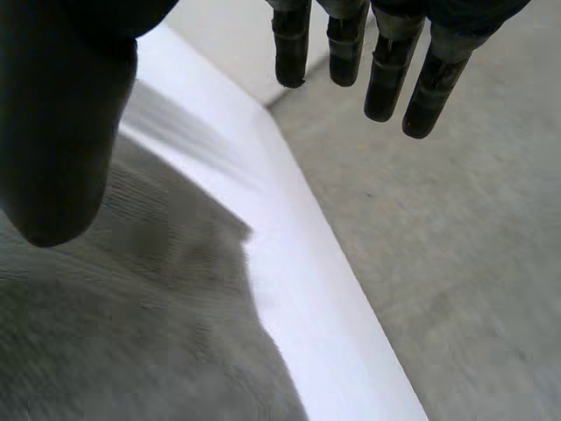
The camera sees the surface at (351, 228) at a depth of 69.0 cm.
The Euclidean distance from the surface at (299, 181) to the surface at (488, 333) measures 42.5 cm.
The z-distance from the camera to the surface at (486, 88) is 61.4 cm.
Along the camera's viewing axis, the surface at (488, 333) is 52.5 cm out.
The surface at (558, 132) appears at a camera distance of 53.9 cm.
